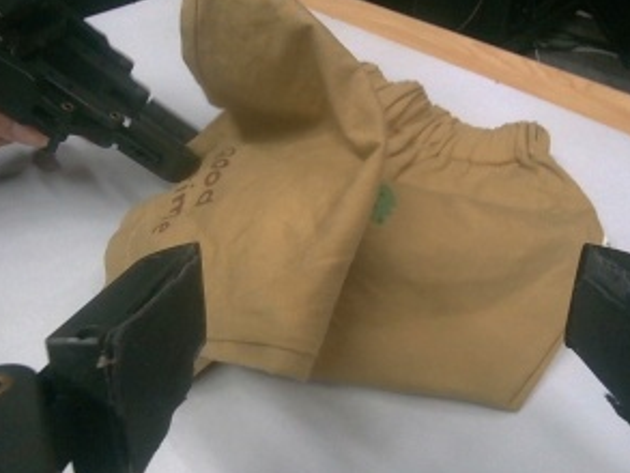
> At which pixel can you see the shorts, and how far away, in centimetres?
(444, 235), 21 centimeters
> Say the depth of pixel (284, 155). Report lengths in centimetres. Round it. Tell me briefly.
Looks like 20 centimeters.
